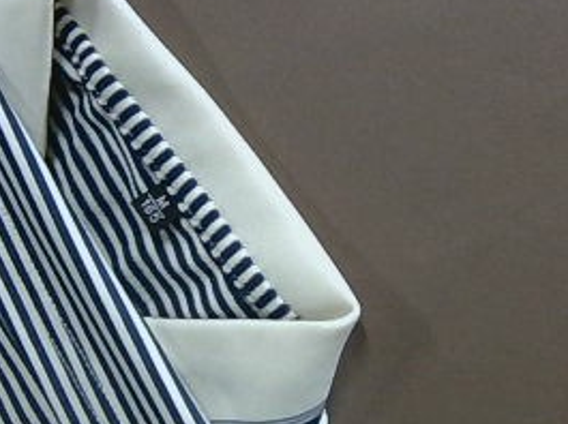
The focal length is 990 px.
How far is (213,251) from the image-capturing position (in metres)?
0.336

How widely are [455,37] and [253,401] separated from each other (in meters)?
0.137

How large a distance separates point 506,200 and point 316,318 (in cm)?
7.4

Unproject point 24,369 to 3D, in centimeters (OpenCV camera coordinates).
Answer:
(-8.5, 5.2, 33.5)

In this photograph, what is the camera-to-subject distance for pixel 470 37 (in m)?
0.322

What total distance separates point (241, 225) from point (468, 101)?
8.6 cm

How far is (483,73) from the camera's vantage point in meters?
0.321

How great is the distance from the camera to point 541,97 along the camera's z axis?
31.6cm

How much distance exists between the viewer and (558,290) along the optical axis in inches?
12.33

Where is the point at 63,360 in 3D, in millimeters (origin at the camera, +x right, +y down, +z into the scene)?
(-72, 49, 330)

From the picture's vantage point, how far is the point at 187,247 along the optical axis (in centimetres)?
33.9

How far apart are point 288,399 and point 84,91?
0.414 feet

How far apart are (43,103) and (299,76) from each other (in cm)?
8.7

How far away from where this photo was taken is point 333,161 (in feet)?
1.102

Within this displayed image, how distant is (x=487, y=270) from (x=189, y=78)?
120 mm

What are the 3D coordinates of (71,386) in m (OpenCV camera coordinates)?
(-0.069, 0.057, 0.328)

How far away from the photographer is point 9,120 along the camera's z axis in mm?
338

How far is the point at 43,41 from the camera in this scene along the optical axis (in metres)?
0.345
